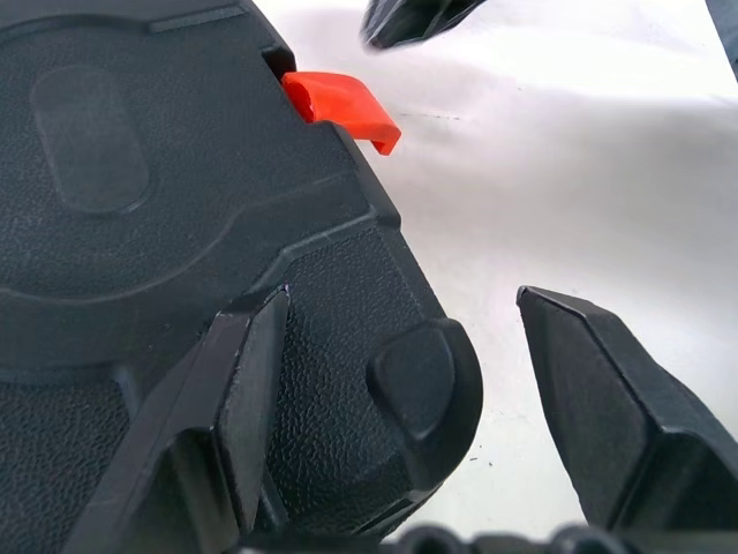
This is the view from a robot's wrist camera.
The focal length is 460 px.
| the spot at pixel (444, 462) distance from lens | 9.8 cm |
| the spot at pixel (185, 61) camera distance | 13.1 cm |
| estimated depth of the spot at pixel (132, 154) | 11.3 cm |
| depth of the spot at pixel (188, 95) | 12.6 cm |
